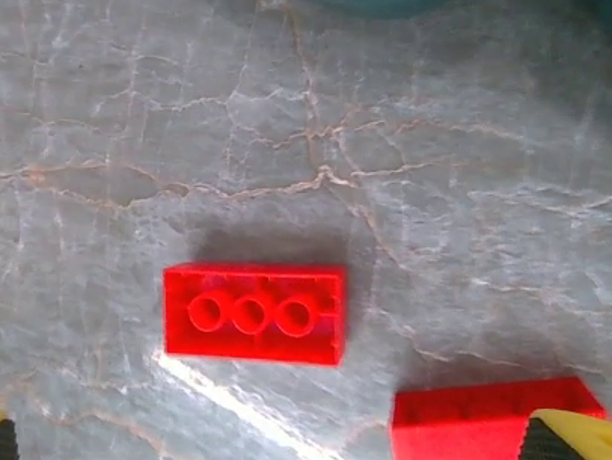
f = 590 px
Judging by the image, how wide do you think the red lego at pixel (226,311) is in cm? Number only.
3.3
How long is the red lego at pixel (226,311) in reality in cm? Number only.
6.4
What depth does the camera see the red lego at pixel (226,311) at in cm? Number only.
20.8
